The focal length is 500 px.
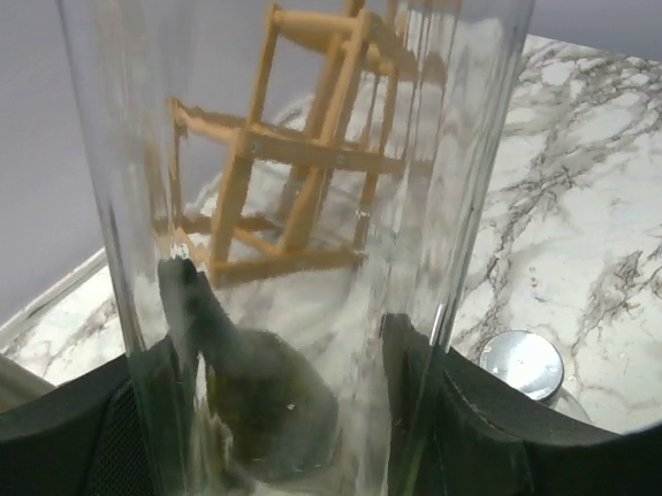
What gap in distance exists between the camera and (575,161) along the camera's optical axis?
0.578 m

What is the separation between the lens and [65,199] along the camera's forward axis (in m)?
0.624

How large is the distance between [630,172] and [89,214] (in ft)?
2.159

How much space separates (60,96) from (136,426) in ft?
1.944

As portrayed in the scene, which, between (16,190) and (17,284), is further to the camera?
(17,284)

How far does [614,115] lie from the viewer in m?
0.610

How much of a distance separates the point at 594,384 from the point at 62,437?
0.443m

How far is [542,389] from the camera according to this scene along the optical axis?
0.635 ft

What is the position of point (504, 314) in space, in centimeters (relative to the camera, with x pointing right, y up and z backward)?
(16.5, -6.4, -47.6)

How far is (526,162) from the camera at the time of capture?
594mm

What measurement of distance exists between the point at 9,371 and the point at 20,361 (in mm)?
426

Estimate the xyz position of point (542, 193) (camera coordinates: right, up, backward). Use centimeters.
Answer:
(23.5, 6.0, -55.9)

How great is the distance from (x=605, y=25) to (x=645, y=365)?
0.527 metres

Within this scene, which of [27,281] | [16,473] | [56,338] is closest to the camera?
[16,473]

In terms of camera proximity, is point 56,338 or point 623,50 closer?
point 56,338

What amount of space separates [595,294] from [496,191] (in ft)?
0.540

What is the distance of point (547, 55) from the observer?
71.8 cm

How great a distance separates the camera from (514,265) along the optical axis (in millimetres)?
509

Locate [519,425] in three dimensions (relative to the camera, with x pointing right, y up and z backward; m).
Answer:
(0.026, -0.025, -0.069)

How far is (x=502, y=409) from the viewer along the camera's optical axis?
80 mm

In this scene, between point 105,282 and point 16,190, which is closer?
point 16,190

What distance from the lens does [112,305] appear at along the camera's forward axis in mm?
610

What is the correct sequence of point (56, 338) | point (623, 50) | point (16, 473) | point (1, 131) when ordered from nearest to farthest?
point (16, 473) < point (1, 131) < point (56, 338) < point (623, 50)
